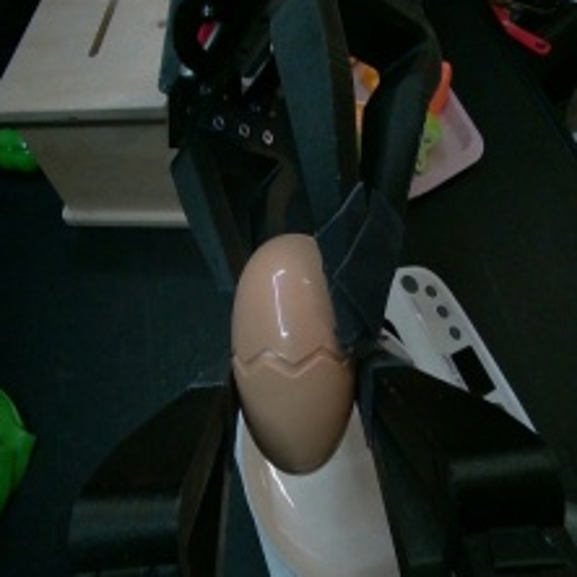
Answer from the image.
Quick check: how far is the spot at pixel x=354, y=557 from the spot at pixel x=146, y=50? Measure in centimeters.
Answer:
About 32.5 centimeters, straight-line.
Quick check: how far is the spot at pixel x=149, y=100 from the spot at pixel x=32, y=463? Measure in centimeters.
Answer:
About 23.0 centimeters, straight-line.
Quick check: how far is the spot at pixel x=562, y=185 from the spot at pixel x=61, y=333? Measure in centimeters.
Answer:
About 45.0 centimeters, straight-line.
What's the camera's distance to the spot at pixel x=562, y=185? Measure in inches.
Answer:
It's roughly 13.9 inches from the lens.
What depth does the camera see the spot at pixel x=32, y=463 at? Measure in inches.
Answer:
Roughly 12.2 inches.
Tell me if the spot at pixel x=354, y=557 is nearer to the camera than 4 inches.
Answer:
Nope
